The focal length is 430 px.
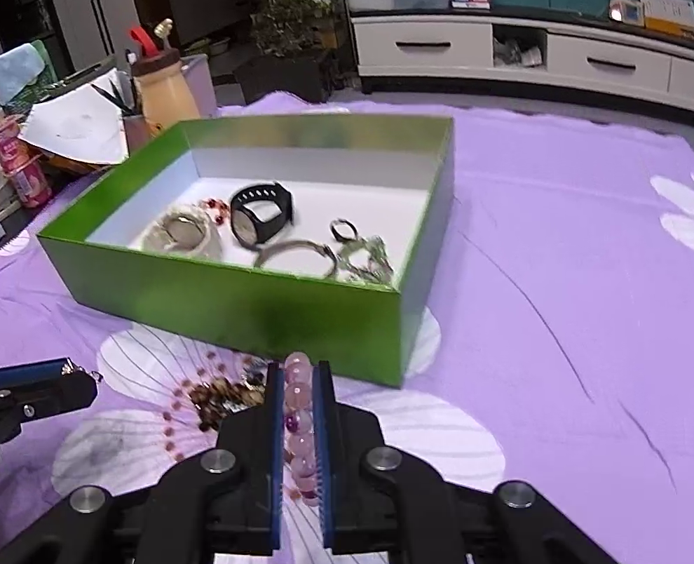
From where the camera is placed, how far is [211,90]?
597 millimetres

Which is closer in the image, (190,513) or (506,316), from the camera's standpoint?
(190,513)

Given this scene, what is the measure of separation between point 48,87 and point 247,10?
140.29 inches

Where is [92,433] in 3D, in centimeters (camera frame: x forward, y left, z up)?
(22.0, 15.3, -9.5)

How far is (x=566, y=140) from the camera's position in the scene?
0.436 m

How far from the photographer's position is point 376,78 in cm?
180.4

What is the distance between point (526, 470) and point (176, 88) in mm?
507

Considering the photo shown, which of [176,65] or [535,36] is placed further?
[535,36]

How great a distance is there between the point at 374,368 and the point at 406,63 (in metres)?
1.794

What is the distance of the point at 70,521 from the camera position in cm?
5.1

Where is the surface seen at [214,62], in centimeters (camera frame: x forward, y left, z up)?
(297.9, 101.8, 174.1)

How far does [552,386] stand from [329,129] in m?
0.271

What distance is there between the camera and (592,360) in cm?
22.6

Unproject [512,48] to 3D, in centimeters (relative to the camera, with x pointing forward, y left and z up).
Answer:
(156.7, -73.7, 98.4)

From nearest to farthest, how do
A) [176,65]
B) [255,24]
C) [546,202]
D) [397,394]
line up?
[397,394] < [546,202] < [176,65] < [255,24]

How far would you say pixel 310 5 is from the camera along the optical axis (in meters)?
1.722

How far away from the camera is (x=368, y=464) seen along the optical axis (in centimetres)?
7.6

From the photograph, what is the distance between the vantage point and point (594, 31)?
133.7cm

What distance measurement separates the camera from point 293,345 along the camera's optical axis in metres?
0.236

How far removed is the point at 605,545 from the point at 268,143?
0.404m

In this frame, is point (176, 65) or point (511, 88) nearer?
point (176, 65)

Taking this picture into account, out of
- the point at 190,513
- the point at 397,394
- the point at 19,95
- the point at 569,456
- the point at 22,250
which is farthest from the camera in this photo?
the point at 19,95

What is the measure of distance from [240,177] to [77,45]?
3.070m
